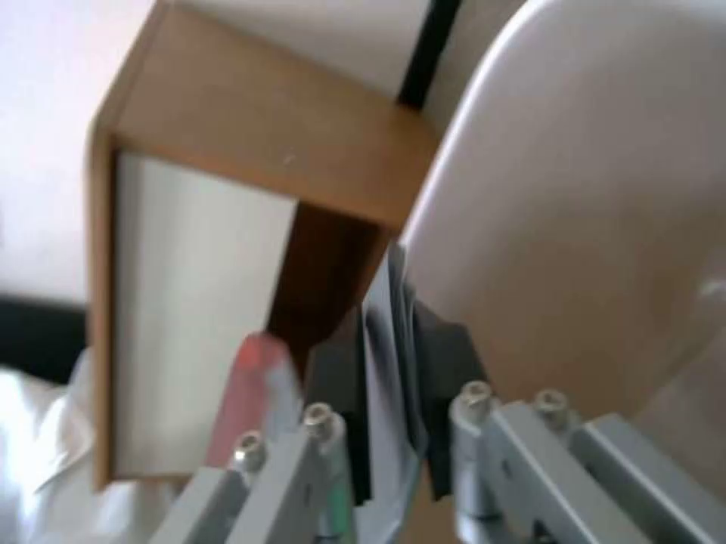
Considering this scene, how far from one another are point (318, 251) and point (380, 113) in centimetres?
26.8

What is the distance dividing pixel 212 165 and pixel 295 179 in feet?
0.24

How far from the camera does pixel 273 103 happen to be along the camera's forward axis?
43.8 centimetres

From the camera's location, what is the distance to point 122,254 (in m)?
0.32

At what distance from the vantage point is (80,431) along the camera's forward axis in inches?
22.01

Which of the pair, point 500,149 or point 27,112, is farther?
point 27,112

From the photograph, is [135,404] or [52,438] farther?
[52,438]

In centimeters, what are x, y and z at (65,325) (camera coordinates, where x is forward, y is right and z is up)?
(68.5, -56.4, -7.0)

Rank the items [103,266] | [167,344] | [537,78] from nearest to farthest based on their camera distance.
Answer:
1. [537,78]
2. [103,266]
3. [167,344]

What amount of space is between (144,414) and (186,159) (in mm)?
254

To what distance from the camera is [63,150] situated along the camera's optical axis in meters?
0.57

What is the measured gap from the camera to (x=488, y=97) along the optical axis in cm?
14.5

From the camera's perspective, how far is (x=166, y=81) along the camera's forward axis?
36.0 cm

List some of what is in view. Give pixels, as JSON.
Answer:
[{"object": "bag", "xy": [386, 356]}]

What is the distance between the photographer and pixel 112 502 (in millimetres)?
518

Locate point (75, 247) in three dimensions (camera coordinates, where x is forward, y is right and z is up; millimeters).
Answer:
(652, -519, 38)

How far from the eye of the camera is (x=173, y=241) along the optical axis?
335 mm

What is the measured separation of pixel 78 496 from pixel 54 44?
47.9 cm
